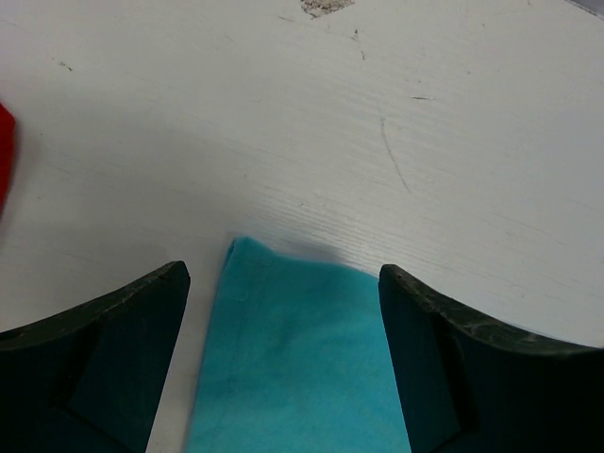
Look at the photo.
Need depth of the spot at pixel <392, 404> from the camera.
~18.8 centimeters

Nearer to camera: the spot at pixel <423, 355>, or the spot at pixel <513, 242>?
the spot at pixel <423, 355>

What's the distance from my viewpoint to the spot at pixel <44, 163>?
~15.6 centimeters

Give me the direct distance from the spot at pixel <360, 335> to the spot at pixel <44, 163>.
~16.3 centimeters

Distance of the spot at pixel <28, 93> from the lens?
~15.4 centimeters

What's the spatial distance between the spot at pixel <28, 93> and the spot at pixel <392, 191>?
~16.7 centimeters

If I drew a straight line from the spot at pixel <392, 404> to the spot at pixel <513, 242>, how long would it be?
~10.7 centimeters

